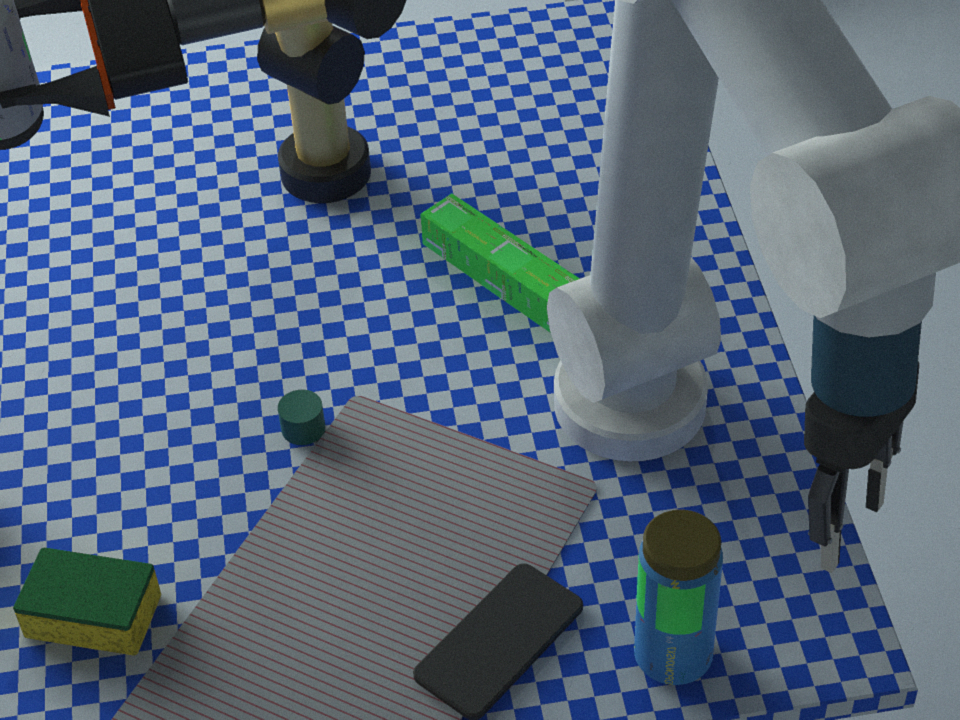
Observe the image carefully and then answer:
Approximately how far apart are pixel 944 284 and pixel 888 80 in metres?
0.548

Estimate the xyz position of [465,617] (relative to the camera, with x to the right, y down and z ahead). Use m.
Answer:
(-0.012, 0.205, 1.428)

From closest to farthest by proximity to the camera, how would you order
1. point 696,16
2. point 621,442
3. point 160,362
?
point 696,16, point 621,442, point 160,362

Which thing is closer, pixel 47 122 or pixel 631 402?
pixel 631 402

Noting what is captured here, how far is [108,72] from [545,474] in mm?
495

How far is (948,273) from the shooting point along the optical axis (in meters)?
3.006

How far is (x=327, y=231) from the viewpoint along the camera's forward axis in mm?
1760

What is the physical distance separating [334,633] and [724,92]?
2134 mm

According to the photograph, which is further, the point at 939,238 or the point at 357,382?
the point at 357,382

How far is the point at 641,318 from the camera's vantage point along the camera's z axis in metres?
1.446

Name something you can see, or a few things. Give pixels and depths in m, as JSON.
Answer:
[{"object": "sponge", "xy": [88, 601], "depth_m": 1.413}, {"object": "phone", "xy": [497, 641], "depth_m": 1.411}]

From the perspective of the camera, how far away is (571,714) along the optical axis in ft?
4.510

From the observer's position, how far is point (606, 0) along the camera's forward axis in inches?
78.97

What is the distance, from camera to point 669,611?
1314mm

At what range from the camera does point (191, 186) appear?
1813mm

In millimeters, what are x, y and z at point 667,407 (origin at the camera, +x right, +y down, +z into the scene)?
(161, 41, 1540)

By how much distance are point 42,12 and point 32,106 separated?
0.074m

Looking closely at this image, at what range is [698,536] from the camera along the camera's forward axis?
1299 millimetres
